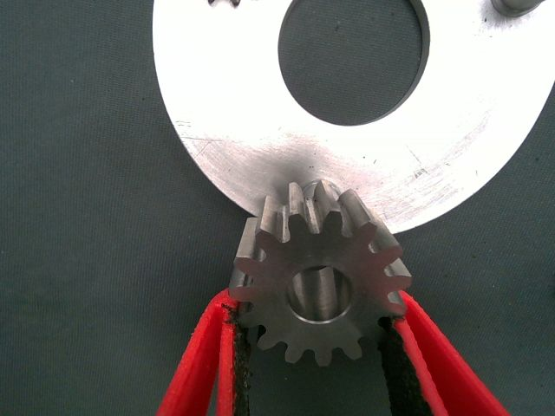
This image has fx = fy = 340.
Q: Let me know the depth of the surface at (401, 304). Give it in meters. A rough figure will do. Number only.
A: 0.08
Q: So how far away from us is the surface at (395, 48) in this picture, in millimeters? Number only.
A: 113
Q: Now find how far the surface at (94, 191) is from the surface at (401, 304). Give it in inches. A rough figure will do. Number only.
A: 5
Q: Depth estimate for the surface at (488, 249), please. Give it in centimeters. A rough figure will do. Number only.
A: 13
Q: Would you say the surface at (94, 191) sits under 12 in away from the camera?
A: yes
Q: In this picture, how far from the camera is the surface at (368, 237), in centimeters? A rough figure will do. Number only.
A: 7
